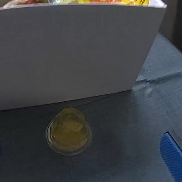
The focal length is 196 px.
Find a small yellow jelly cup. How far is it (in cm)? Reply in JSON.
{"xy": [69, 134], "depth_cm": 18.3}
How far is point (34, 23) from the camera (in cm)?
13.5
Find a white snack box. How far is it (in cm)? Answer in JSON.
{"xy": [9, 50], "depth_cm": 14.5}
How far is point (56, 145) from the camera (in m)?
0.18
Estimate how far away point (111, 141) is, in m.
0.19
